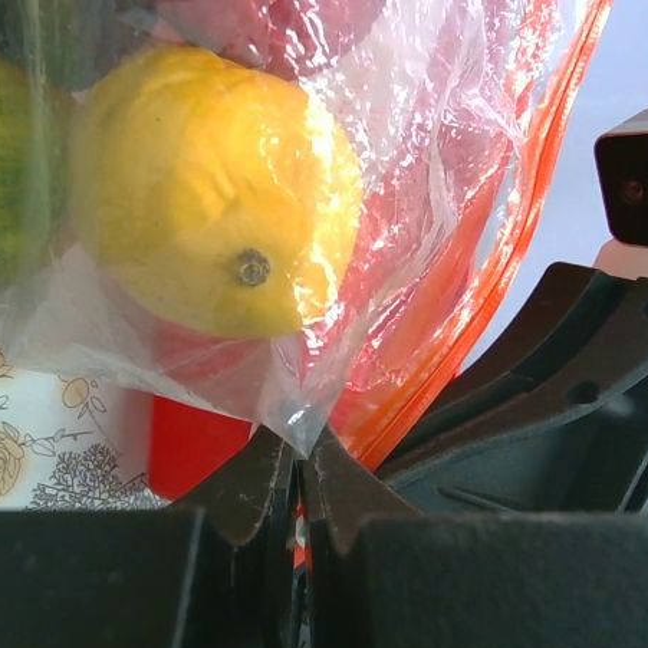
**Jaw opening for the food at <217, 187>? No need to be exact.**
Maybe 5 cm.

